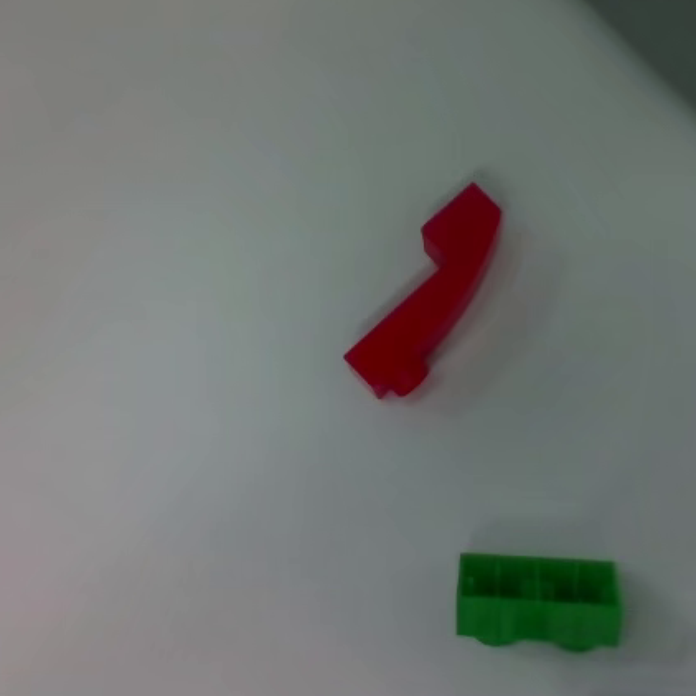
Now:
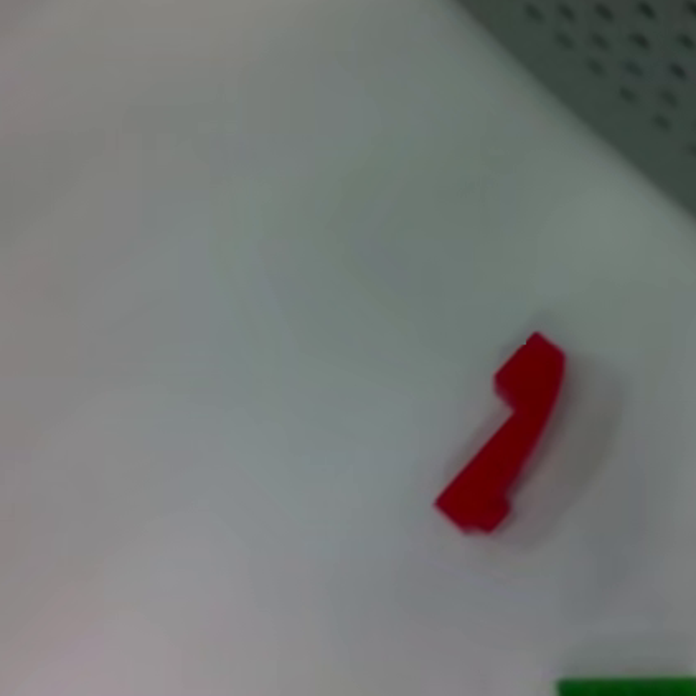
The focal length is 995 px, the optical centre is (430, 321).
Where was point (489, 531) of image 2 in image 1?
[404, 395]
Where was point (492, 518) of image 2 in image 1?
[408, 380]
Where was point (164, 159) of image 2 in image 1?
out of view
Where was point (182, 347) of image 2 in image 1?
[89, 178]
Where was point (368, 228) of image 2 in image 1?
[304, 66]
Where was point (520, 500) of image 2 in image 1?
[442, 364]
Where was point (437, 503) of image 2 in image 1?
[347, 358]
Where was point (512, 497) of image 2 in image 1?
[433, 360]
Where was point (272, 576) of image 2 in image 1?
[168, 426]
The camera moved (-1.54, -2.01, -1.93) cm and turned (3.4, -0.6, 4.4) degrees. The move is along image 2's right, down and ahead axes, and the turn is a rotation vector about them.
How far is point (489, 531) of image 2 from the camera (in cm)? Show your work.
In image 1: (404, 395)
Lens distortion: small
Without the rotation = (404, 395) rotated by (-3.4, 0.6, -4.4) degrees = (422, 456)
Parallax in y = 456 - 531 = -75 px
Pixels from centre = 456 - 321 = 135 px
Depth = (focal length · move down - pixels from centre · move ahead) / parallax = (995 · (-2.01) - 135 · (-1.93)) / (-75) = (-1999.95 - (-260.55)) / (-75) = -1739.4 / (-75) = 23.2 cm
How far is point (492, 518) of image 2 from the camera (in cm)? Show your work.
In image 1: (408, 380)
Lens distortion: small
Without the rotation = (408, 380) rotated by (-3.4, 0.6, -4.4) degrees = (425, 441)
Parallax in y = 441 - 518 = -77 px
Pixels from centre = 441 - 321 = 120 px
Depth = (focal length · move down - pixels from centre · move ahead) / parallax = (995 · (-2.01) - 120 · (-1.93)) / (-77) = (-1999.95 - (-231.6)) / (-77) = -1768.35 / (-77) = 23.0 cm
